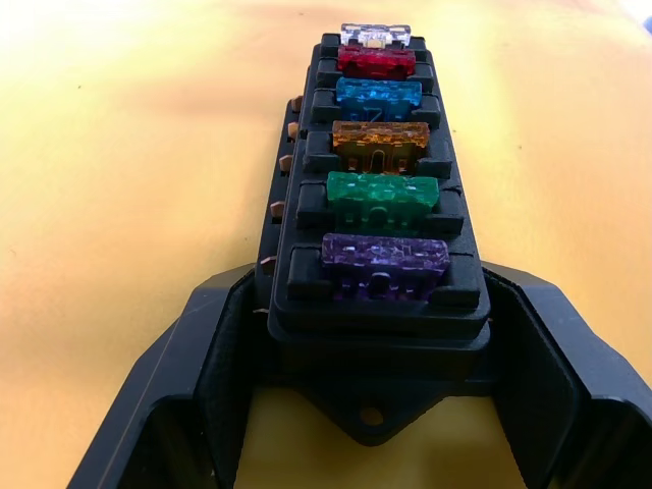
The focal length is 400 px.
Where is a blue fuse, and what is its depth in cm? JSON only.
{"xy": [368, 101], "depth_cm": 10.4}
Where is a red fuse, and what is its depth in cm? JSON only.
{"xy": [359, 61], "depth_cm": 11.6}
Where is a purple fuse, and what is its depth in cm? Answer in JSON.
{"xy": [372, 267], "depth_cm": 6.4}
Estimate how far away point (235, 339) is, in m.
0.071
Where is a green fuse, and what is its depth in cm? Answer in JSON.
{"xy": [372, 203], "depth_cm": 7.5}
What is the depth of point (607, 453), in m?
0.057
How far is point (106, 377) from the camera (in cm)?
8.4
